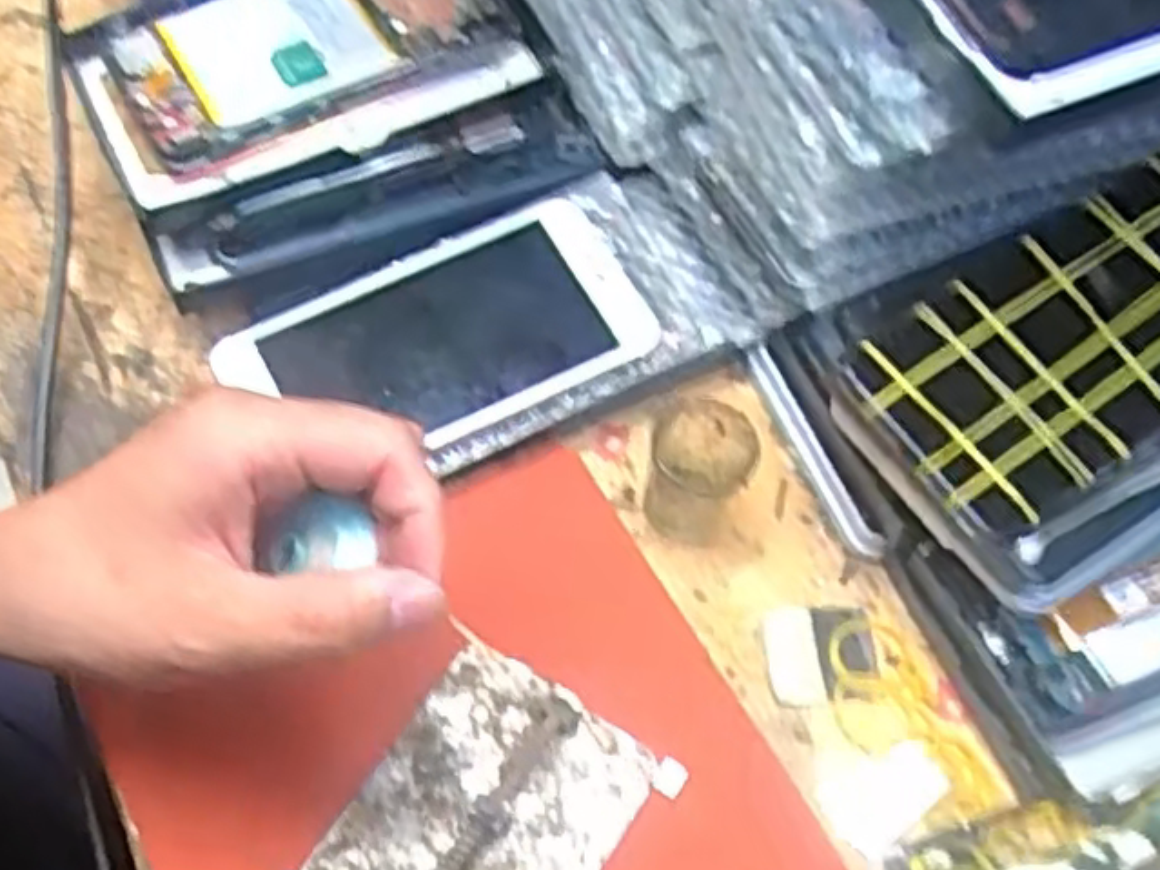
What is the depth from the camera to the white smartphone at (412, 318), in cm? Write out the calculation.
Edges: (222, 385), (591, 222)
True span parallel to the image plane ≈ 15.5 cm
Apparent span = √((591 − 222)² + (385 − 222)²) = 403 px
Focal length ≈ 1130 px
Distance = focal length × true span ÷ apparent span = 1130 × 15.5 ÷ 403 = 43.5 cm
